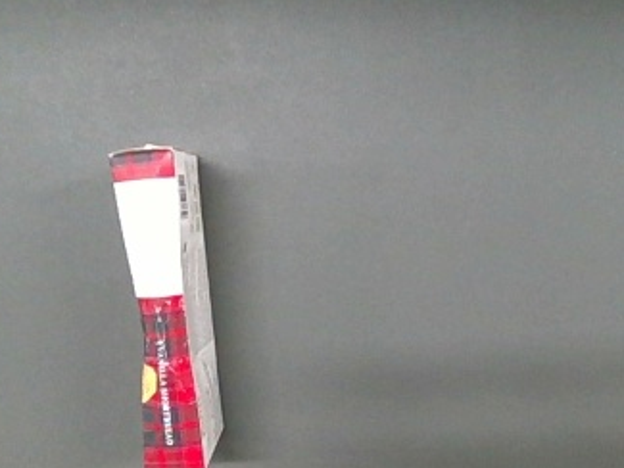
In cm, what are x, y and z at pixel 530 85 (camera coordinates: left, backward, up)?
(-14.9, -52.0, 10.0)

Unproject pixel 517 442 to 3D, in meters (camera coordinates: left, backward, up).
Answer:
(-0.154, -0.542, -0.156)

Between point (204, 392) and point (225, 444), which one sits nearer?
point (204, 392)

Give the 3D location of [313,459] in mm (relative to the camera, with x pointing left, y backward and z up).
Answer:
(-1, -543, -169)

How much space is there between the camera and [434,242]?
529 millimetres

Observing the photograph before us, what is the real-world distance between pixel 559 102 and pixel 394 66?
116mm

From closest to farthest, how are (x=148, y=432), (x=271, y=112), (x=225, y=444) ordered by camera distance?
(x=148, y=432)
(x=271, y=112)
(x=225, y=444)

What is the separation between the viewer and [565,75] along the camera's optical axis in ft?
1.704

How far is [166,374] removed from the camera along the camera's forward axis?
19.03 inches

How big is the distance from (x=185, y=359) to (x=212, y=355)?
0.141 feet

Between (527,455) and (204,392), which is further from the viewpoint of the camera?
(527,455)

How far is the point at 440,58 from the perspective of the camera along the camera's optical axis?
1.704 ft

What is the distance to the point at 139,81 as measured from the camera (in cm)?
52.2

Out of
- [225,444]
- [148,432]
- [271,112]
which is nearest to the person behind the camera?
[148,432]

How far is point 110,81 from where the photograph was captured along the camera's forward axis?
52.2 cm

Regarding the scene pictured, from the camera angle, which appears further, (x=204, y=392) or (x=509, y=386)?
(x=509, y=386)

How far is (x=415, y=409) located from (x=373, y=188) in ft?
0.539

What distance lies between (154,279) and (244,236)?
0.087m

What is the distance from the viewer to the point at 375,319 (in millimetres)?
534

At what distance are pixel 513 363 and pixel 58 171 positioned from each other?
13.86 inches

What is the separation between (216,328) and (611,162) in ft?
0.990

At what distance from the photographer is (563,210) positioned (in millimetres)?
526

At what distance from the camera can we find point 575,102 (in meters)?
0.520
